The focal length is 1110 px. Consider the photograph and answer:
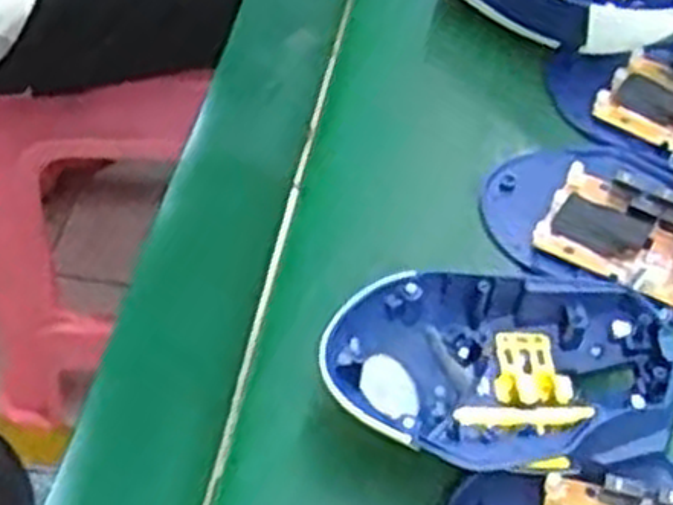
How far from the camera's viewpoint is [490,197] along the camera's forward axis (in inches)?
17.98

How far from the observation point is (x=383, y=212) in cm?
45.6

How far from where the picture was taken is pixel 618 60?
1.593 ft

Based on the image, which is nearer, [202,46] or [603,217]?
[603,217]

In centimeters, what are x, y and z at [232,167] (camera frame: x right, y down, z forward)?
(-4.3, -3.6, 46.1)

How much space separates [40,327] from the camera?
1.070 metres

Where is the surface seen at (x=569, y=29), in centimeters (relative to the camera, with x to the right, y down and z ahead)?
(10.0, -9.5, 47.0)

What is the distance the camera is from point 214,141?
46.9cm

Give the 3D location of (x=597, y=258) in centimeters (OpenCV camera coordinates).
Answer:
(10.1, 0.2, 42.6)

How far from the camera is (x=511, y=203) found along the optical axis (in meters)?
0.451

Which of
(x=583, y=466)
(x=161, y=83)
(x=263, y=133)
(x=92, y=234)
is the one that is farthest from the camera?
(x=92, y=234)

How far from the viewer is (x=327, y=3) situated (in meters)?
0.509

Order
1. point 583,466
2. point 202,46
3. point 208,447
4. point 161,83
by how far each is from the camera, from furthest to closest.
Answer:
point 161,83
point 202,46
point 208,447
point 583,466

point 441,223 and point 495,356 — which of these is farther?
point 441,223

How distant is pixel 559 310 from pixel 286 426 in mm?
105

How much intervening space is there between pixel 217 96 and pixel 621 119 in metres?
0.175

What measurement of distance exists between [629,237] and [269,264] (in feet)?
0.464

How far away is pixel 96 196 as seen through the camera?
1386mm

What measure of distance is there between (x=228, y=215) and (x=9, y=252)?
24.06 inches

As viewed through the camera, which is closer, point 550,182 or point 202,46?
point 550,182

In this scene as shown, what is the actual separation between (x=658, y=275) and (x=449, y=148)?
0.108 metres

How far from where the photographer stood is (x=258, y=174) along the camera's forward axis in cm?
45.9

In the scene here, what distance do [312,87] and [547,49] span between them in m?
0.109
